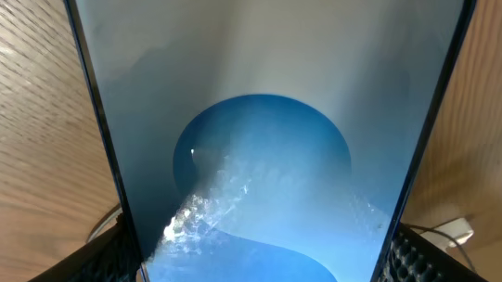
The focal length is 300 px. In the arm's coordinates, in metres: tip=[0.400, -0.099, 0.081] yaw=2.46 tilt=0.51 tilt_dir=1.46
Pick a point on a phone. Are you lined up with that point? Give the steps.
Phone: at (266, 68)
Where the gripper would land: (258, 239)
Gap right in the image ≈ 0.006 m
Gap up in the image ≈ 0.054 m
Image right, in the arm's axes = (cos(yaw), sin(yaw)) = (cos(2.46), sin(2.46)) = (-0.777, 0.630)
Image up, in the arm's axes = (-sin(yaw), cos(yaw)) = (-0.630, -0.777)
Move = gap right × image right + gap up × image up = 0.006 × (-0.777, 0.630) + 0.054 × (-0.630, -0.777) = (-0.039, -0.038) m
Target = tip + move = (0.400, -0.099) + (-0.039, -0.038) = (0.361, -0.137) m
Distance to move = √((-0.039)² + (-0.038)²) = 0.054 m
Lined up (within 0.02 m)? 0.054 ≥ 0.02, so no
